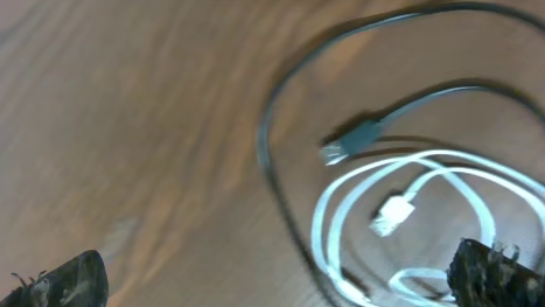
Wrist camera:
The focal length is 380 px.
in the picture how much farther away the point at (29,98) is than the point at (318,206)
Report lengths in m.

0.074 m.

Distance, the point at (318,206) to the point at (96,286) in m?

0.187 m.

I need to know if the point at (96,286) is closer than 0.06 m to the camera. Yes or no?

No.

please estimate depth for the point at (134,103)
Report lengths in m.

0.307 m.

